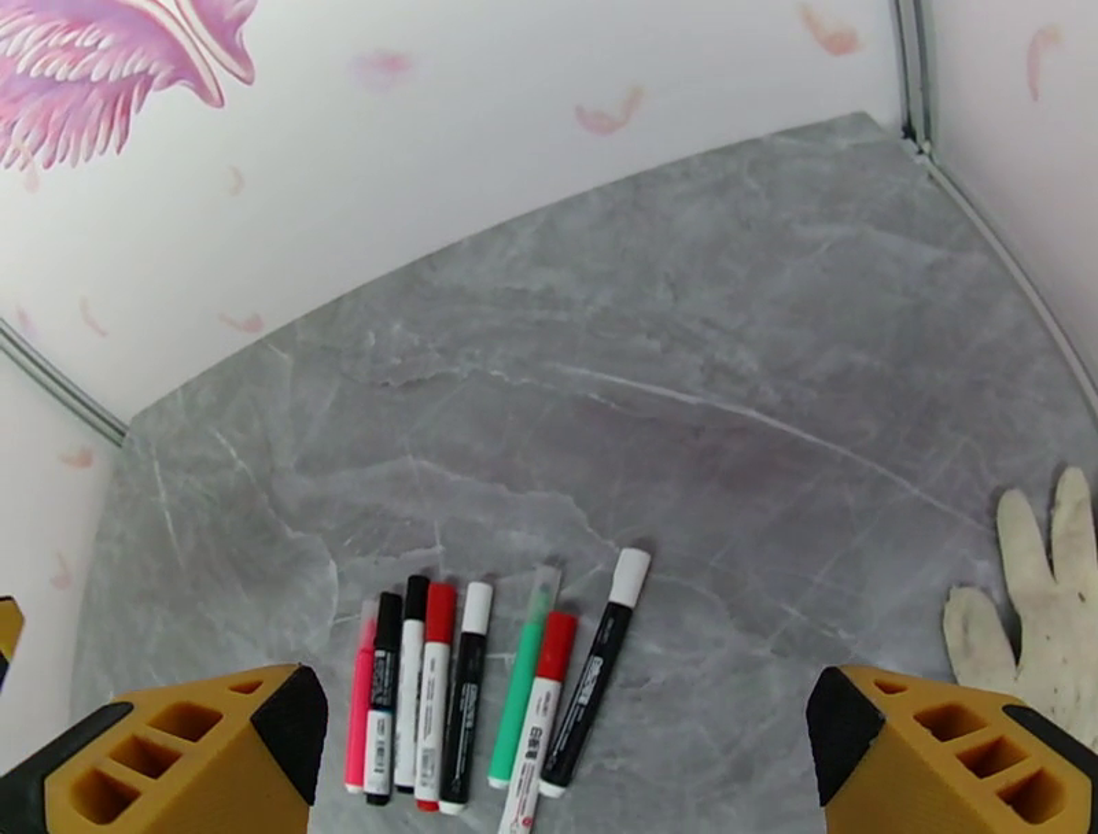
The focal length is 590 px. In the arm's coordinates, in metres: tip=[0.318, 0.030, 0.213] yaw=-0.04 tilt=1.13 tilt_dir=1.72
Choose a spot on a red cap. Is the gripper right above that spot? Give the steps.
Red cap: at (557, 638)
Where the gripper would land: (727, 742)
Offset right in the image ≈ -0.085 m
Offset up in the image ≈ 0.066 m
Image right, in the arm's axes = (cos(yaw), sin(yaw)) = (cos(-0.04), sin(-0.04)) = (0.999, -0.040)
Image up, in the arm's axes = (-sin(yaw), cos(yaw)) = (0.040, 0.999)
Move = offset right × image right + offset up × image up = -0.085 × (0.999, -0.040) + 0.066 × (0.040, 0.999) = (-0.082, 0.069) m
Target = tip + move = (0.318, 0.030) + (-0.082, 0.069) = (0.236, 0.099) m
Distance to move = √((-0.082)² + 0.069²) = 0.107 m
Lined up (within 0.02 m)? 0.107 ≥ 0.02, so no
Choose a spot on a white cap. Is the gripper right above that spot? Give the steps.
White cap: at (630, 571)
Where the gripper would land: (727, 742)
Offset right in the image ≈ -0.043 m
Offset up in the image ≈ 0.098 m
Image right, in the arm's axes = (cos(yaw), sin(yaw)) = (cos(-0.04), sin(-0.04)) = (0.999, -0.040)
Image up, in the arm's axes = (-sin(yaw), cos(yaw)) = (0.040, 0.999)
Move = offset right × image right + offset up × image up = -0.043 × (0.999, -0.040) + 0.098 × (0.040, 0.999) = (-0.039, 0.100) m
Target = tip + move = (0.318, 0.030) + (-0.039, 0.100) = (0.279, 0.130) m
Distance to move = √((-0.039)² + 0.100²) = 0.107 m
Lined up (within 0.02 m)? 0.107 ≥ 0.02, so no
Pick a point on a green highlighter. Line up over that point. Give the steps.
Green highlighter: at (546, 580)
Where the gripper would land: (727, 742)
Offset right in the image ≈ -0.093 m
Offset up in the image ≈ 0.101 m
Image right, in the arm's axes = (cos(yaw), sin(yaw)) = (cos(-0.04), sin(-0.04)) = (0.999, -0.040)
Image up, in the arm's axes = (-sin(yaw), cos(yaw)) = (0.040, 0.999)
Move = offset right × image right + offset up × image up = -0.093 × (0.999, -0.040) + 0.101 × (0.040, 0.999) = (-0.089, 0.105) m
Target = tip + move = (0.318, 0.030) + (-0.089, 0.105) = (0.229, 0.135) m
Distance to move = √((-0.089)² + 0.105²) = 0.138 m
Lined up before the move (within 0.02 m)? 0.138 ≥ 0.02, so no
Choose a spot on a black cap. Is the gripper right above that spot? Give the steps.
Black cap: at (417, 583)
Where the gripper would land: (727, 742)
Offset right in the image ≈ -0.181 m
Offset up in the image ≈ 0.108 m
Image right, in the arm's axes = (cos(yaw), sin(yaw)) = (cos(-0.04), sin(-0.04)) = (0.999, -0.040)
Image up, in the arm's axes = (-sin(yaw), cos(yaw)) = (0.040, 0.999)
Move = offset right × image right + offset up × image up = -0.181 × (0.999, -0.040) + 0.108 × (0.040, 0.999) = (-0.176, 0.115) m
Target = tip + move = (0.318, 0.030) + (-0.176, 0.115) = (0.142, 0.145) m
Distance to move = √((-0.176)² + 0.115²) = 0.210 m
Lined up (within 0.02 m)? 0.210 ≥ 0.02, so no
